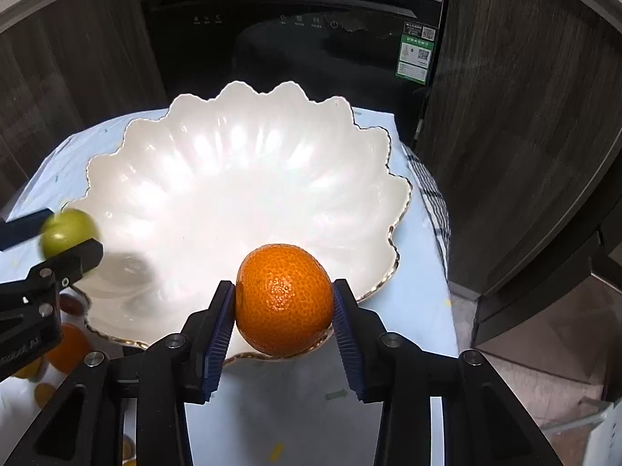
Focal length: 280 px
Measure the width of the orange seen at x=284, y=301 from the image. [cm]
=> Approximately 3.7 cm.
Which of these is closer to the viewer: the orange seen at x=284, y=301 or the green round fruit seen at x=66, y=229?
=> The nearer one is the orange.
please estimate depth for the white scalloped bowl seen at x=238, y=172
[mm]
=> I'd say 291 mm.
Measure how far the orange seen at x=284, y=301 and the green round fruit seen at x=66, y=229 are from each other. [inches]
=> Best guess: 5.4 in.
